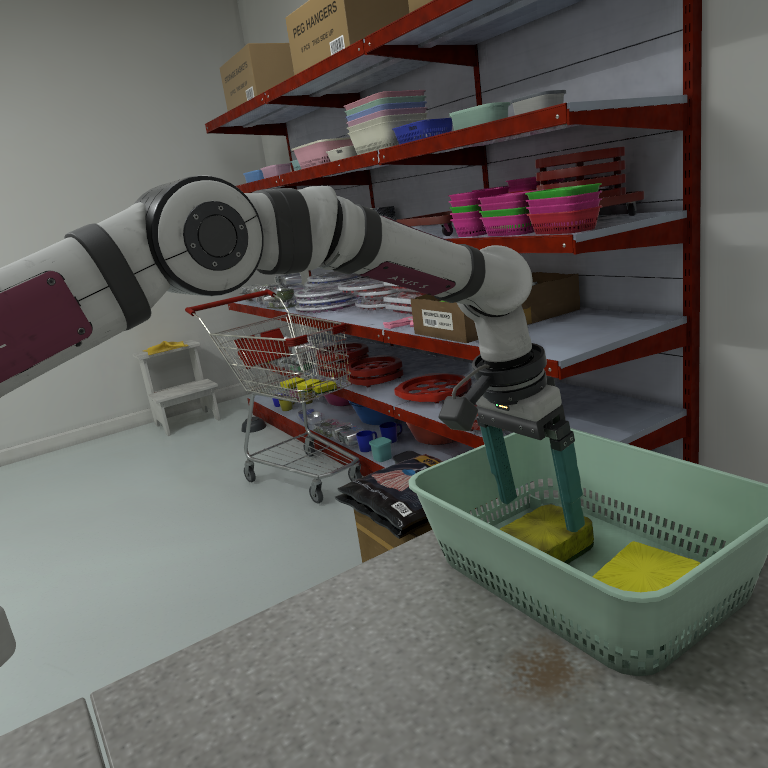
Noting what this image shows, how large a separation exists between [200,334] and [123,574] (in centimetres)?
225.8

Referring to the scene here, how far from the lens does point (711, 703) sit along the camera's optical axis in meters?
0.47

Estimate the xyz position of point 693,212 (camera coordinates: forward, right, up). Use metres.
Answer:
(1.952, 0.953, 0.528)

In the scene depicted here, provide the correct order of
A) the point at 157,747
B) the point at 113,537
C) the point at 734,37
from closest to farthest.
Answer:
1. the point at 157,747
2. the point at 734,37
3. the point at 113,537

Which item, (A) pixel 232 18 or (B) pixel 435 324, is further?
(A) pixel 232 18

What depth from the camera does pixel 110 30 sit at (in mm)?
3816

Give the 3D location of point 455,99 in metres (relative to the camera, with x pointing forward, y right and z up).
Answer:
(2.673, 0.301, 1.199)

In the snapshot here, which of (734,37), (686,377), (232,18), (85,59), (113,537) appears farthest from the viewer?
(232,18)

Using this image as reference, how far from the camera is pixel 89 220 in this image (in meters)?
3.93

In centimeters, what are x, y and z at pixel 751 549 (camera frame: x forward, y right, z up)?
(52.7, 30.5, -13.7)

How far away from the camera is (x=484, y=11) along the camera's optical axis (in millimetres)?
2030

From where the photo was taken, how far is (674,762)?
0.43 meters

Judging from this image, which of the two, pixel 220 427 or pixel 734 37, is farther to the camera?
pixel 220 427

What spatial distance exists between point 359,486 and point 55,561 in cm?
143.5

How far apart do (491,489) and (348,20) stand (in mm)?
2260

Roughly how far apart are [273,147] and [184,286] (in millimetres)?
4270

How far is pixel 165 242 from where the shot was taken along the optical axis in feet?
1.19

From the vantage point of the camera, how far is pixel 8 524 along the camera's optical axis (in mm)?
3049

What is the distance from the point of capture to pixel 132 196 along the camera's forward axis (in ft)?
13.24

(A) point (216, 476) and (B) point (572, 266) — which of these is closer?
(B) point (572, 266)

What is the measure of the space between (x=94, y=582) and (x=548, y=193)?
2138 millimetres

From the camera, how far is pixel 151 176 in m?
4.08

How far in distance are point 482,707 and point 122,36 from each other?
4434 mm
